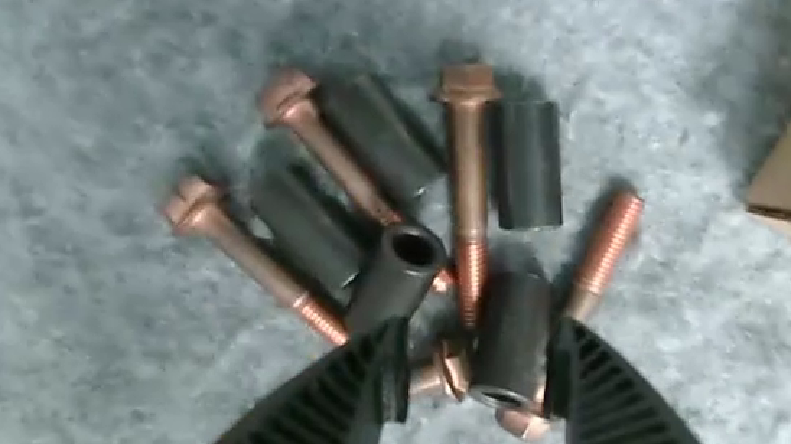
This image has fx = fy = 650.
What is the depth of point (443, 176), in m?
0.184
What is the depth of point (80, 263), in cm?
18.7
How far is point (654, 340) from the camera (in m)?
0.188
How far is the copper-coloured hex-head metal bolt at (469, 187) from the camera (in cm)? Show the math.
Actual span: about 7.2 cm
Endpoints: (469, 65), (469, 326)
Span in pixels = 326 - 65 = 261 px
Distance from the camera = focal length * actual span / span in pixels = 650 * 7.2 / 261 = 17.9 cm
